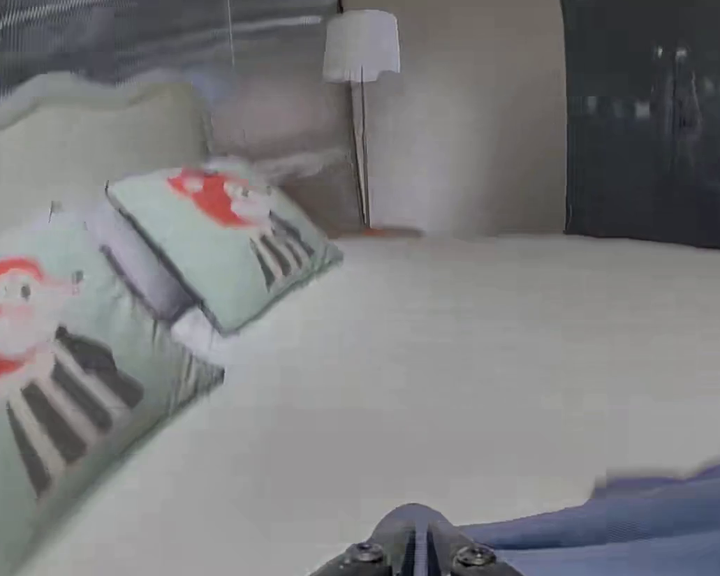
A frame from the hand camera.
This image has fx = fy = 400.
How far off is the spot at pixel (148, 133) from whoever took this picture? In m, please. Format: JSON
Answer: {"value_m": 1.04}
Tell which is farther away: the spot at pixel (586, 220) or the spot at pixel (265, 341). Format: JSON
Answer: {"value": "spot at pixel (586, 220)"}
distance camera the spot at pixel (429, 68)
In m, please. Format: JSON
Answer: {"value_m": 2.32}
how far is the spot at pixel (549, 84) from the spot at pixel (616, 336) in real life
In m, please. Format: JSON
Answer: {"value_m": 2.25}
